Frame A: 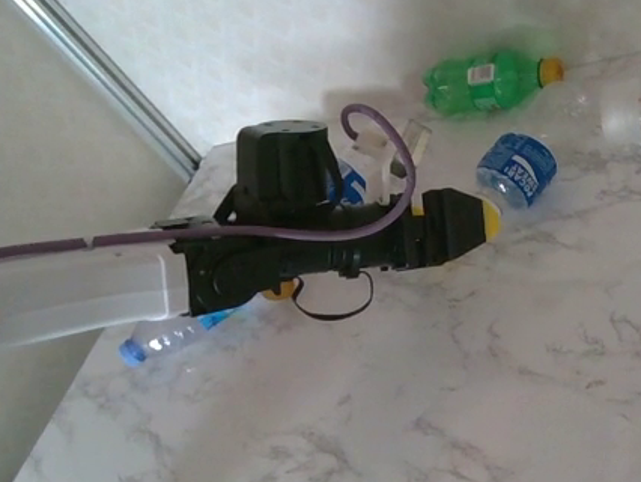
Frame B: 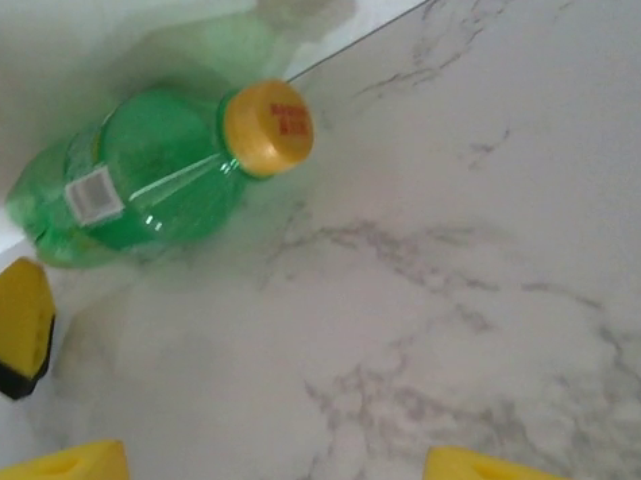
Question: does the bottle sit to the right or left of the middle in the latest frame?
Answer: left

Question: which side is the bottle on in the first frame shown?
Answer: right

